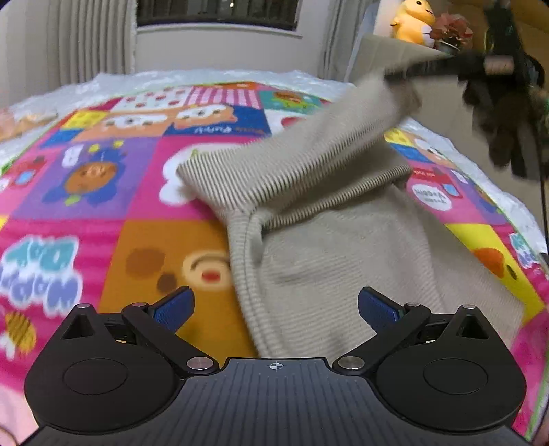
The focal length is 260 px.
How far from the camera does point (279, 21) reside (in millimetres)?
1583

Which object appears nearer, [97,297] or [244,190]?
[97,297]

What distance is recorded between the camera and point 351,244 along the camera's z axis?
0.805 ft

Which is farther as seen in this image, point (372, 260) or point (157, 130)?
point (157, 130)

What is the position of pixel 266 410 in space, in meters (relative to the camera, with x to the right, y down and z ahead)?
(-0.002, 0.040, 0.046)

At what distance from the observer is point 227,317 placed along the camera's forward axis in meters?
0.18

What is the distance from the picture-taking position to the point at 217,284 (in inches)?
8.01

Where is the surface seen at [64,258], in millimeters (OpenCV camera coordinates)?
(-207, 31, 187)

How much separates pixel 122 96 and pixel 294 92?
1.741 ft

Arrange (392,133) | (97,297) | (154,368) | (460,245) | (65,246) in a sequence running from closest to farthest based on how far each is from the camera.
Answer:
(154,368) → (97,297) → (65,246) → (460,245) → (392,133)

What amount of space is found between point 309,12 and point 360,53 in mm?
932

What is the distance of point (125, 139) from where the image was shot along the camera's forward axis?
36.5cm

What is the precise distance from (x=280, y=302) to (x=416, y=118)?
3.238 ft

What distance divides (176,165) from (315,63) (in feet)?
6.78

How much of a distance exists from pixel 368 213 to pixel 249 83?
26.90 inches

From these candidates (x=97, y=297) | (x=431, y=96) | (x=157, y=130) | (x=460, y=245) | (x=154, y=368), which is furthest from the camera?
(x=431, y=96)

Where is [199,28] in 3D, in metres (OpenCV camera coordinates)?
(-0.569, -1.484, 1.434)

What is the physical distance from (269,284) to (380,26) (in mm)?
1524

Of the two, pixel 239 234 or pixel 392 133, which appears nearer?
pixel 239 234

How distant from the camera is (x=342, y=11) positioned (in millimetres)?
1464

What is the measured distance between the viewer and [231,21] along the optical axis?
1494 mm

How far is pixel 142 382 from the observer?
50 millimetres

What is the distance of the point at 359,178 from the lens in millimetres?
289
